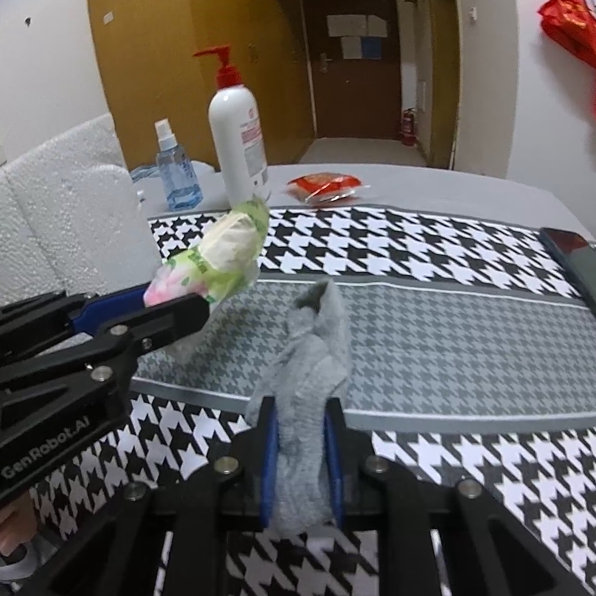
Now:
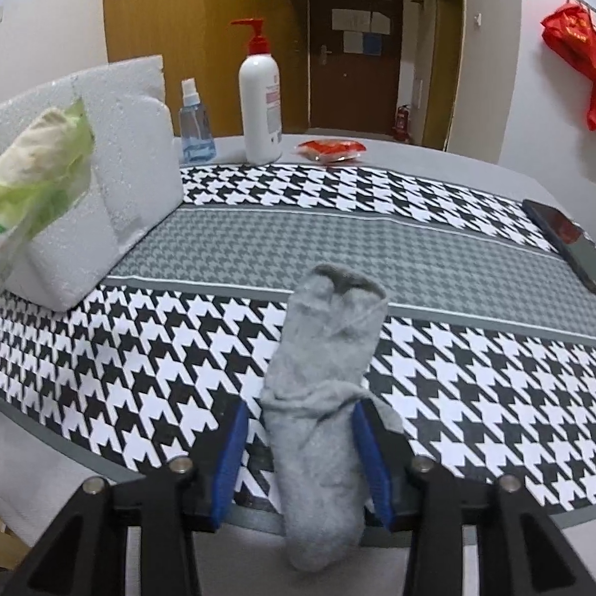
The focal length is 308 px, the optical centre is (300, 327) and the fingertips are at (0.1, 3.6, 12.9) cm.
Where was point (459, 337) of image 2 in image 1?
[450, 450]
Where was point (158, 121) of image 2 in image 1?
[118, 190]
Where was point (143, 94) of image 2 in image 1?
[94, 164]
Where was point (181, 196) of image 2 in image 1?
[158, 262]
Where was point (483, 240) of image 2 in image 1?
[493, 298]
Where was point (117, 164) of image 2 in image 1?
[77, 251]
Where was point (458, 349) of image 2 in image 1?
[447, 467]
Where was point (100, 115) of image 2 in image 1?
[46, 203]
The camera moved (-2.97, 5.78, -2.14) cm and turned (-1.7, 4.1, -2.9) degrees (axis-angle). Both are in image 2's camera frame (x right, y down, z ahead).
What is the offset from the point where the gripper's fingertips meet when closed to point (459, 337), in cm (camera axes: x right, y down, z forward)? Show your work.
Match in image 1: (450, 450)
Lens distortion: too large to triangulate
Depth ≈ 16.6 cm
Right of the camera ≈ 9.5 cm
Down from the camera ≈ 0.6 cm
Offset = (right, down, depth) − fingertips = (9.5, 0.6, 16.6) − (0.1, 3.6, 12.9) = (9.4, -3.0, 3.7) cm
Would the fingertips close on that exact spot? no
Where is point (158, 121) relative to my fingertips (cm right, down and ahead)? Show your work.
Match in image 1: (118, 190)
Lens distortion: significant, but it mostly cancels in the depth
With the camera's turn undone = (118, 190) rotated by (1.7, -4.1, 2.9) degrees = (92, 162)
Parallax in x = 92 − 158 = -66 px
Pixels from centre = 92 − 300 = -208 px
Depth = (focal length × move right − pixels from centre × move ahead) ÷ parallax = (308 × (-2.97) − (-208) × (-2.14)) ÷ (-66) = (-914.76 − 445.12) ÷ (-66) = -1359.88 ÷ (-66) = 20.6 cm
Right of the camera ≈ -12.6 cm
Down from the camera ≈ -18.2 cm
Offset = (right, down, depth) − fingertips = (-12.6, -18.2, 20.6) − (0.1, 3.6, 12.9) = (-12.7, -21.8, 7.7) cm
Would the fingertips close on that exact spot? no
